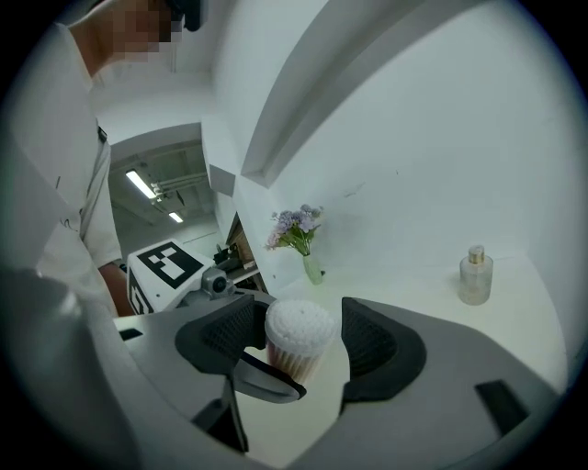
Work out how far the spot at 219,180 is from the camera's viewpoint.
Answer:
39.4 inches
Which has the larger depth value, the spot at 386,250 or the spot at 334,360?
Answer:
The spot at 386,250
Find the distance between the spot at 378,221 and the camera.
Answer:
16.1 inches
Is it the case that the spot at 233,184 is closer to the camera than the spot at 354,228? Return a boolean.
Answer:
False
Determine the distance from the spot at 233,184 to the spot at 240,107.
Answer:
22.1 inches
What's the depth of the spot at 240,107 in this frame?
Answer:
23.2 inches
